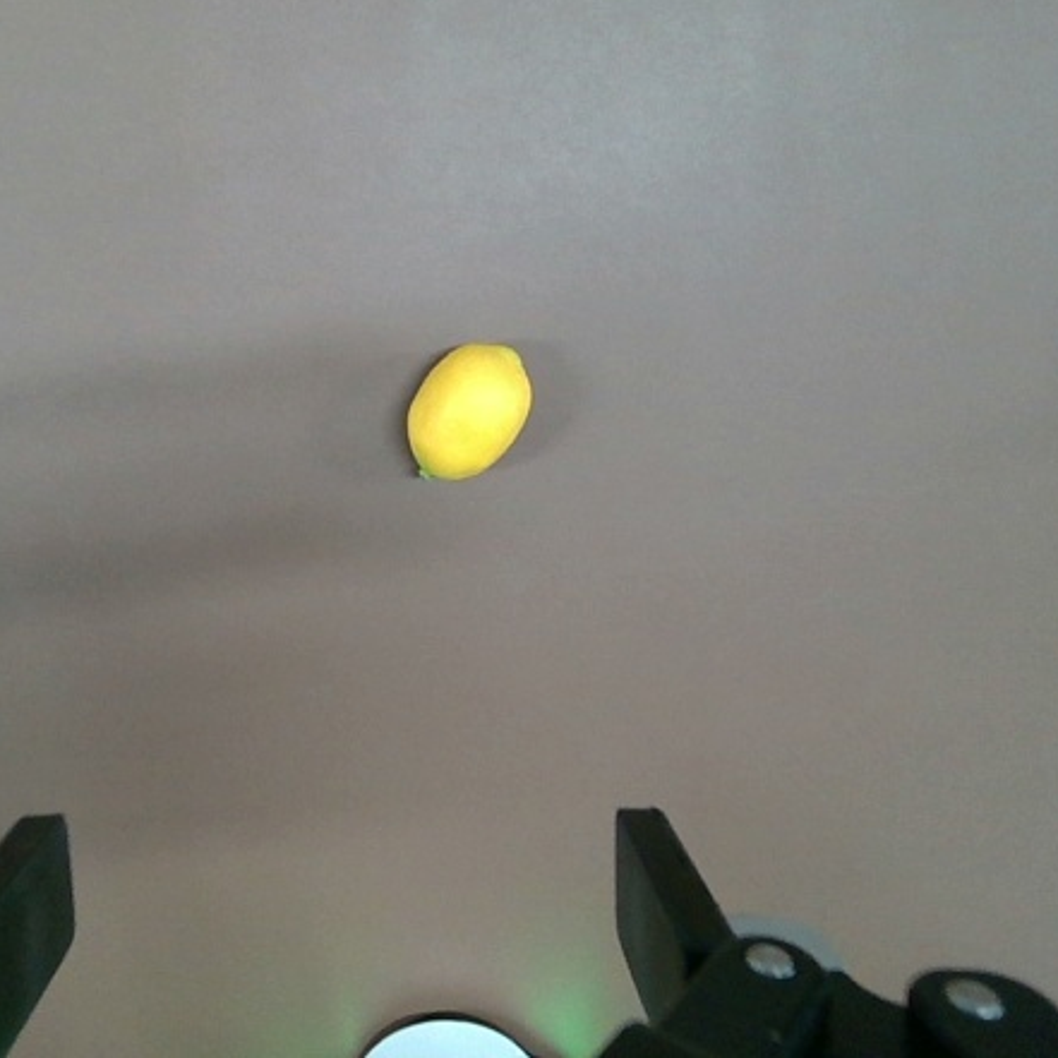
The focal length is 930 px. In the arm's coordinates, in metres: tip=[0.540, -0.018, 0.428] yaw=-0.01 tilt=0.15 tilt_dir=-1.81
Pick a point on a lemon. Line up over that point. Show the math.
Lemon: pixel (466, 416)
Where the gripper would land: (404, 408)
Error right in the picture: about 0.035 m
Error up in the picture: about 0.004 m
Picture right, in the arm's axes = (cos(yaw), sin(yaw)) = (cos(-0.01), sin(-0.01)) = (1.000, -0.010)
Picture up, in the arm's axes = (-sin(yaw), cos(yaw)) = (0.010, 1.000)
Move = error right * picture right + error up * picture up = 0.035 * (1.000, -0.010) + 0.004 * (0.010, 1.000) = (0.035, 0.004) m
Goal = tip + move = (0.540, -0.018) + (0.035, 0.004) = (0.575, -0.014) m
Distance to move = sqrt(0.035^2 + 0.004^2) = 0.035 m
Lined up already (within 0.02 m)? 0.035 >= 0.02, so no
